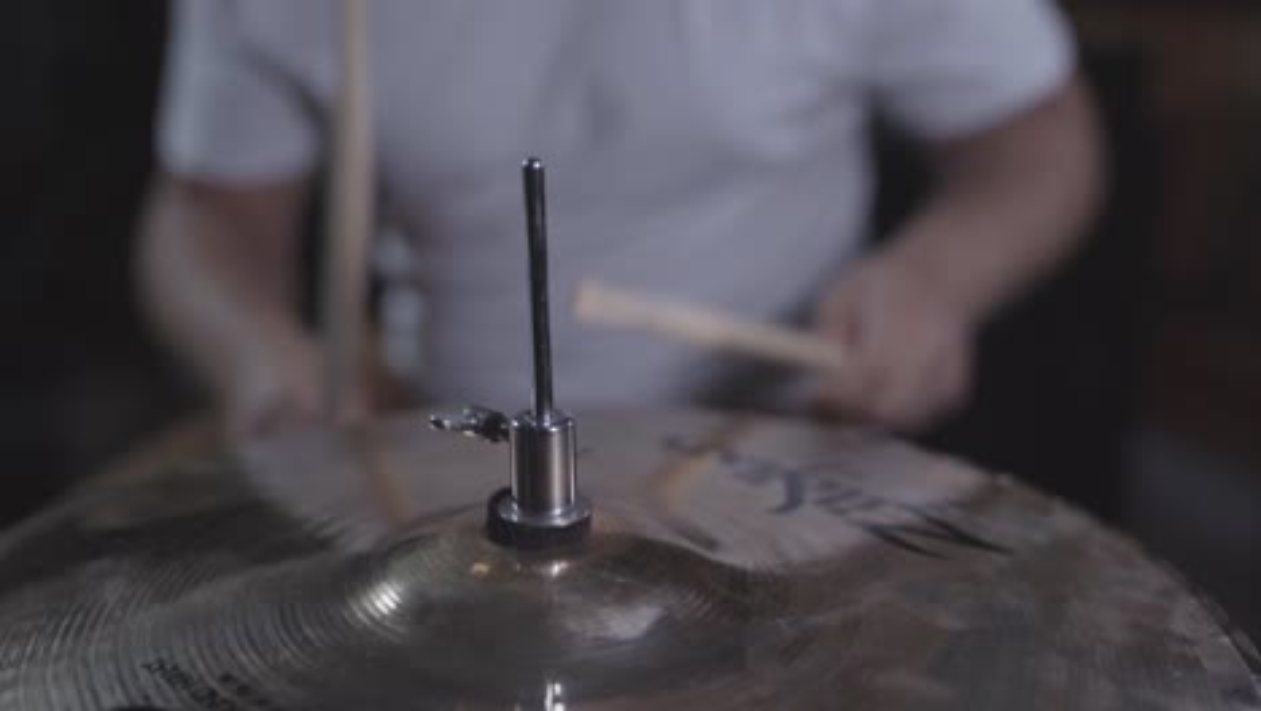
For this image, determine the depth of the drumstick at (701, 327). Report lengths in inches. Tell me briefly.
Answer:
About 47.5 in.
For this image, determine the depth of point (416, 585). Report lengths in inches. Tell me briefly.
Answer:
About 36.8 in.
For this image, determine the depth of the metal threaded rod at (540, 289). Report lengths in inches. Tell me briefly.
Answer:
About 36.4 in.
For this image, determine the depth of point (230, 346). Report lengths in inches. Tell me briefly.
Answer:
About 54.2 in.
For this image, determine the depth of point (551, 451). Report lengths in inches. Tell me briefly.
Answer:
About 36.8 in.
